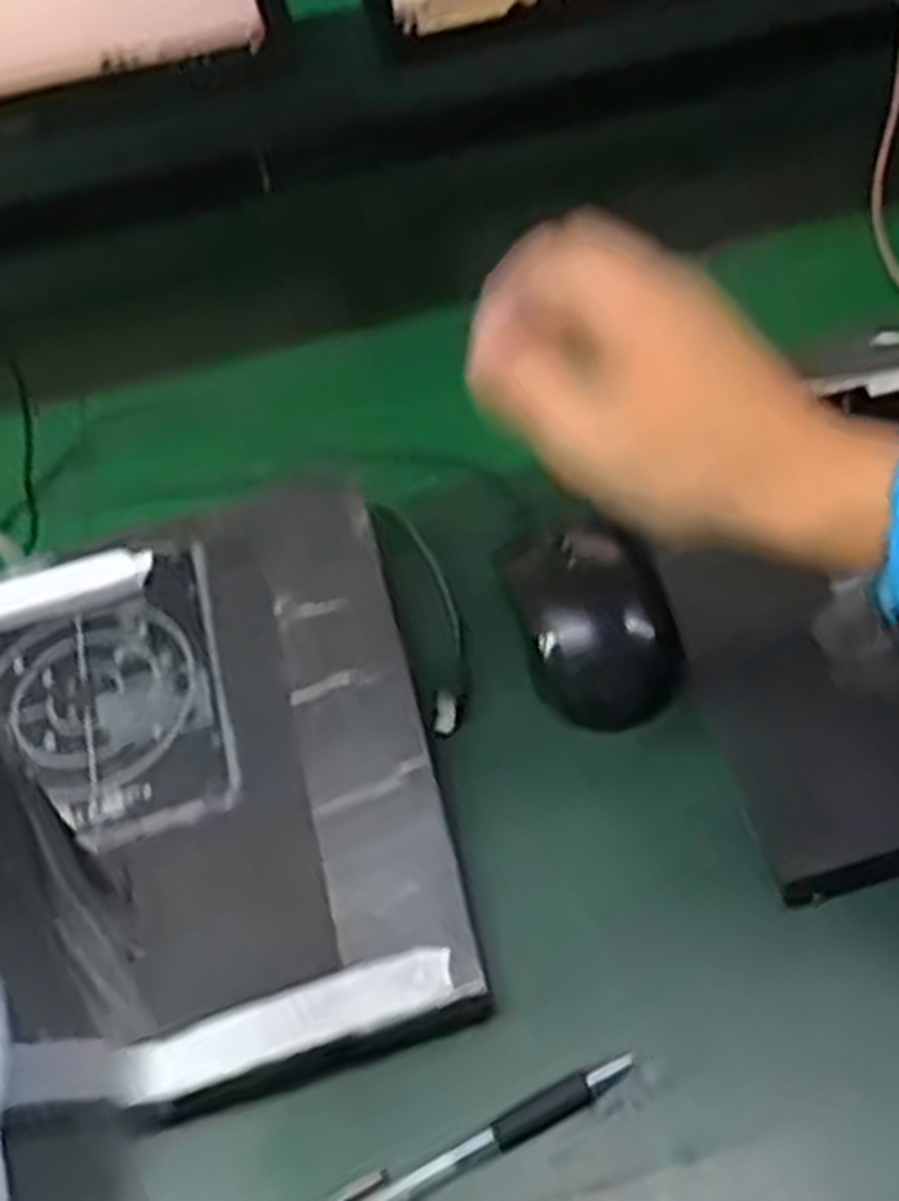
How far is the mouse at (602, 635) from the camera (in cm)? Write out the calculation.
Edge pixels: (561, 519), (631, 728)
Real size ≈ 9.6 cm
Apparent size = √((631 − 561)² + (728 − 519)²) = 220 px
Focal length ≈ 1250 px
Depth = focal length × real size ÷ apparent size = 1250 × 9.6 ÷ 220 = 54.5 cm
